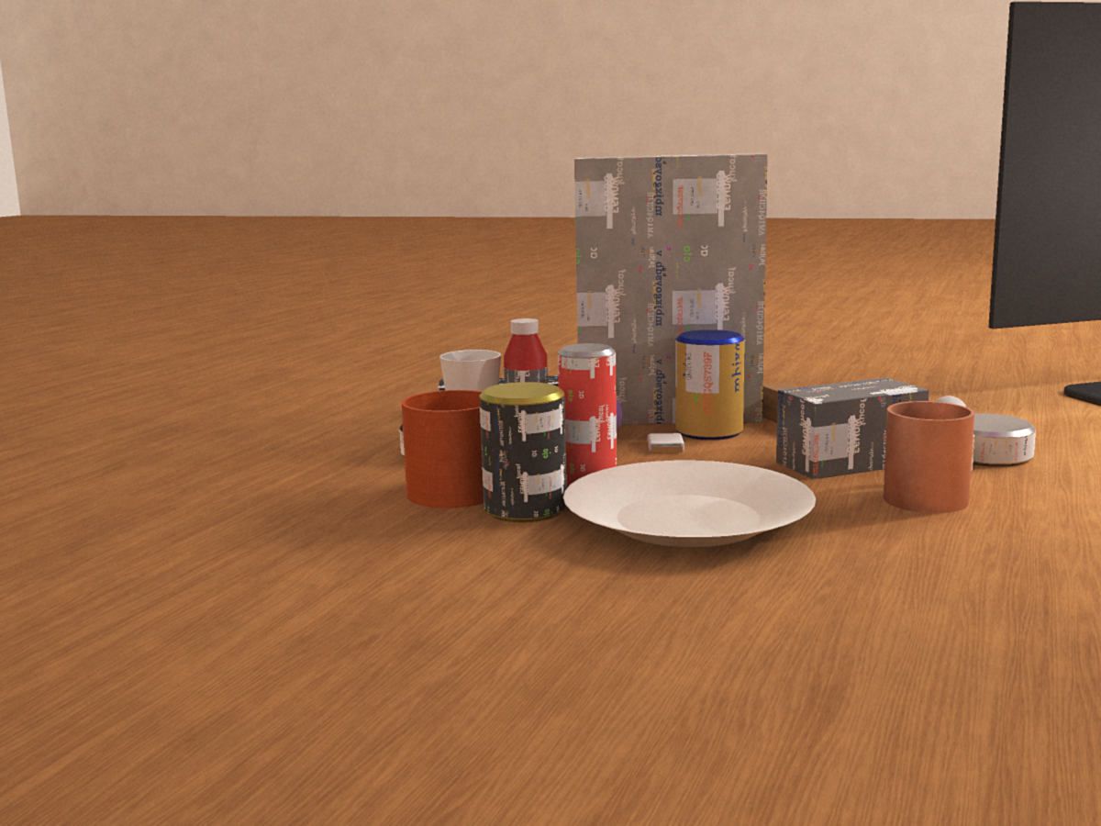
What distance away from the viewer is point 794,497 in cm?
98.0

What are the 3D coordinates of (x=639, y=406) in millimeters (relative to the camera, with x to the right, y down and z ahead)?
(101, -8, 1308)

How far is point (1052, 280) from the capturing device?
1.269 metres

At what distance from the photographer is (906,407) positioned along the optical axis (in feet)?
3.391

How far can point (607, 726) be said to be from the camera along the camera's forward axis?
0.644m

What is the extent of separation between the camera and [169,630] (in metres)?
0.787

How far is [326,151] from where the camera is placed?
5091mm

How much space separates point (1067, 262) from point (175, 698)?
3.429 ft

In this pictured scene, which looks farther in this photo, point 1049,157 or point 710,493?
point 1049,157

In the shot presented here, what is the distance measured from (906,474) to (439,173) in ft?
13.542

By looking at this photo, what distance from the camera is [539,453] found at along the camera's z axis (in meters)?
0.973

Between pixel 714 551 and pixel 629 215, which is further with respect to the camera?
pixel 629 215

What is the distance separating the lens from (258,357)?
1786 mm

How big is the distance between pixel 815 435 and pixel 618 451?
219 mm

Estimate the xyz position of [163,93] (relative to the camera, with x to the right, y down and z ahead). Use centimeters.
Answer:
(-181.2, -149.9, 536.0)

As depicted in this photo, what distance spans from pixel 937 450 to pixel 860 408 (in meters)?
0.127

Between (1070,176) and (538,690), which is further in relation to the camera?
(1070,176)
